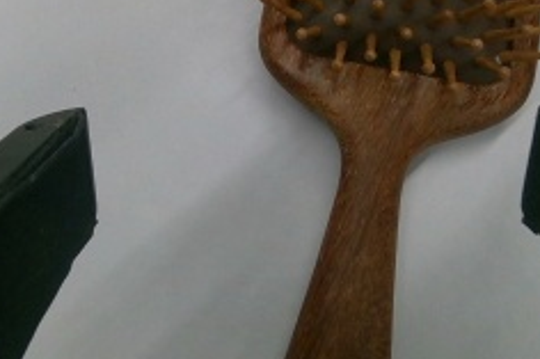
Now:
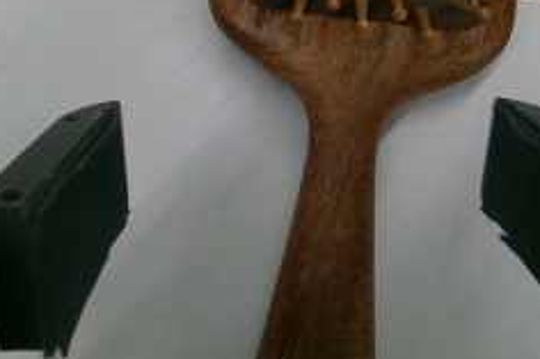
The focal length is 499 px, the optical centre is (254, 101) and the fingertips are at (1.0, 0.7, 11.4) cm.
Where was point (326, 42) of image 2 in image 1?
[361, 87]
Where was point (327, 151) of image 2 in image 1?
[356, 185]
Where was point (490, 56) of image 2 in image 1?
[511, 109]
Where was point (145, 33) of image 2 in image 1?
[198, 68]
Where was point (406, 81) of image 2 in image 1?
[431, 127]
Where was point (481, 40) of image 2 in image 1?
[502, 94]
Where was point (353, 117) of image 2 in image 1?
[382, 156]
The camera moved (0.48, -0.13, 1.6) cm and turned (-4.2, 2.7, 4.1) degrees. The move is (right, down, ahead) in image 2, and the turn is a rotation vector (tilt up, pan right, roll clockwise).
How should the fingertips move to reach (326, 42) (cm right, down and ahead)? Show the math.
Same point in image 1: (361, 87)
Lens distortion: small
With the camera's turn undone = (361, 87) rotated by (4.2, -2.7, -4.1) degrees = (335, 44)
Parallax in x = 335 - 326 = 9 px, too small to triangulate
Depth ≈ 12.5 cm
Right of the camera = (x - centre x) × depth / focal length = (326 - 254) × 12.5 / 499 = 1.8 cm
Down from the camera = (y - centre y) × depth / focal length = (42 - 101) × 12.5 / 499 = -1.5 cm
Offset = (right, down, depth) - fingertips = (1.8, -1.5, 12.5) - (1.0, 0.7, 11.4) = (0.8, -2.2, 1.1) cm
Between the fingers? no
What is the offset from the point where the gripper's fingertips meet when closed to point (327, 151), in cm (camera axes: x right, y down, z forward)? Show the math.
Same point in image 1: (356, 185)
Lens distortion: small, but there's too little parallax to triangulate reliably
Depth ≈ 11.9 cm
Right of the camera = (x - centre x) × depth / focal length = (327 - 254) × 11.9 / 499 = 1.7 cm
Down from the camera = (y - centre y) × depth / focal length = (151 - 101) × 11.9 / 499 = 1.2 cm
Offset = (right, down, depth) - fingertips = (1.7, 1.2, 11.9) - (1.0, 0.7, 11.4) = (0.7, 0.5, 0.5) cm
Between the fingers? yes
